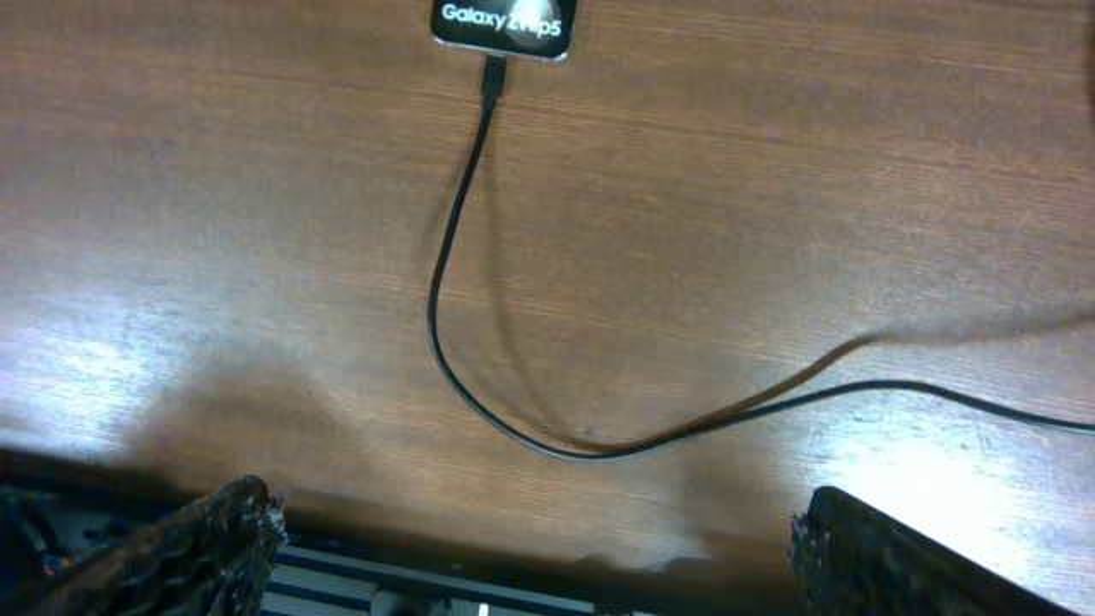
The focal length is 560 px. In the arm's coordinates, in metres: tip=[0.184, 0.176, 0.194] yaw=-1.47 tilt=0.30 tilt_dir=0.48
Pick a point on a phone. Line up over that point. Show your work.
Phone: at (500, 26)
Where the gripper would land: (589, 316)
Error right in the picture ≈ -0.047 m
Error up in the picture ≈ 0.145 m
Picture right, in the arm's axes = (cos(yaw), sin(yaw)) = (cos(-1.47), sin(-1.47)) = (0.101, -0.995)
Picture up, in the arm's axes = (-sin(yaw), cos(yaw)) = (0.995, 0.101)
Move = error right * picture right + error up * picture up = -0.047 * (0.101, -0.995) + 0.145 * (0.995, 0.101) = (0.140, 0.061) m
Goal = tip + move = (0.184, 0.176) + (0.140, 0.061) = (0.324, 0.237) m
Distance to move = sqrt(0.140^2 + 0.061^2) = 0.153 m
Lined up before the move (within 0.02 m)? 0.153 >= 0.02, so no
